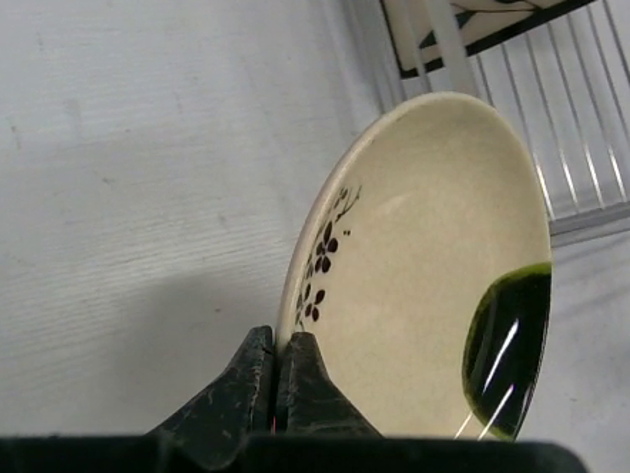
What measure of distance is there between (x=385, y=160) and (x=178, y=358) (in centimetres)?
17.2

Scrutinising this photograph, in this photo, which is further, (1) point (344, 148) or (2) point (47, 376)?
(1) point (344, 148)

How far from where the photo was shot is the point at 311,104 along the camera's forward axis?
1.202 feet

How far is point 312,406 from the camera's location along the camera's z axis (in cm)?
9.0

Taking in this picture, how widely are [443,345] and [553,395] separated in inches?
9.65

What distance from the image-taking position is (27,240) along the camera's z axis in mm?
268

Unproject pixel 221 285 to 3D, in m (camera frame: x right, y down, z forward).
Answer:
(-0.052, 0.028, 0.309)

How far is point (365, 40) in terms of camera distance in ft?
1.313

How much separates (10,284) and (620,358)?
44.5 centimetres

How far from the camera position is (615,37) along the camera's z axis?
55.2 cm

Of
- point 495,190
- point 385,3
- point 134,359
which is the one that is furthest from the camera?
point 385,3

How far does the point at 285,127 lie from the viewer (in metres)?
0.353

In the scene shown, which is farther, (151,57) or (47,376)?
(151,57)

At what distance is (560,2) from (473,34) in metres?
0.048

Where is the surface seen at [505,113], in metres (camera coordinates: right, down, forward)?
(0.150, -0.096, 0.451)

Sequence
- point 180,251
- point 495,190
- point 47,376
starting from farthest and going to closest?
point 180,251, point 47,376, point 495,190

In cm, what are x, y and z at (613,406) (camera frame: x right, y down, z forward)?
(23.7, 13.5, 43.5)

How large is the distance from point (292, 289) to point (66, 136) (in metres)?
0.207

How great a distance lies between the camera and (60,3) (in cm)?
30.5

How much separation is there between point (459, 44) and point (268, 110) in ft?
0.404

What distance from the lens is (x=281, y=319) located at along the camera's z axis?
0.134 m

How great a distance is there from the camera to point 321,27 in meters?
0.385
